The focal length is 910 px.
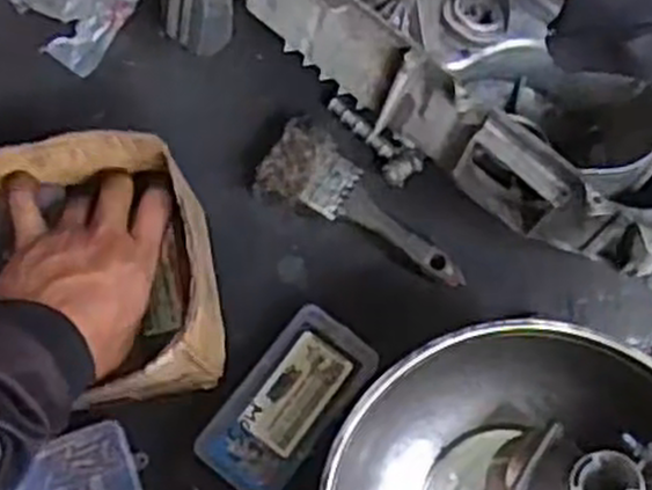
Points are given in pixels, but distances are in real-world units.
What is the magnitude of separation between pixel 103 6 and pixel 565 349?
0.411 meters

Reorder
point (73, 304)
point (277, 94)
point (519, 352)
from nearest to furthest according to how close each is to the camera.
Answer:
point (73, 304) → point (519, 352) → point (277, 94)

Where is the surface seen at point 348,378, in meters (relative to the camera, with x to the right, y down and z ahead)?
(0.015, 0.089, 0.619)

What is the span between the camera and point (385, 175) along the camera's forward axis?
659mm

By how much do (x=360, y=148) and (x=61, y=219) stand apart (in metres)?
0.222

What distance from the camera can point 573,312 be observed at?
25.48 inches

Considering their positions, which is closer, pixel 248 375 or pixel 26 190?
pixel 26 190

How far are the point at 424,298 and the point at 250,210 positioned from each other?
0.459ft

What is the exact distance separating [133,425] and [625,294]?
14.11 inches

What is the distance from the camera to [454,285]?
64.8cm

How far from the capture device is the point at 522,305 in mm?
650

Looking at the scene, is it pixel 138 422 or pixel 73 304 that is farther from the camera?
pixel 138 422

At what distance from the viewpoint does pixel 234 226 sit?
656mm

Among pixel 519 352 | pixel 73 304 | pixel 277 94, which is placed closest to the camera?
pixel 73 304

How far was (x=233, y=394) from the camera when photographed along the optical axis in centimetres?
62.2

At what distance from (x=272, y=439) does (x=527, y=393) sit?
174mm

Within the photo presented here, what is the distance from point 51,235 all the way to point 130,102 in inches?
6.42

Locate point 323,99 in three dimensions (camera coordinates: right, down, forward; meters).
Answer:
(-0.002, -0.109, 0.679)

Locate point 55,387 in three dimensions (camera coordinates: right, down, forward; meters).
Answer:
(-0.137, 0.072, 0.469)

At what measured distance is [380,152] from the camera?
65.5 cm

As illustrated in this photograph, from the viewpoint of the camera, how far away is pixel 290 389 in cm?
62.2

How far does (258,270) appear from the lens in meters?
0.651

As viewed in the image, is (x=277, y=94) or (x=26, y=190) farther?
(x=277, y=94)
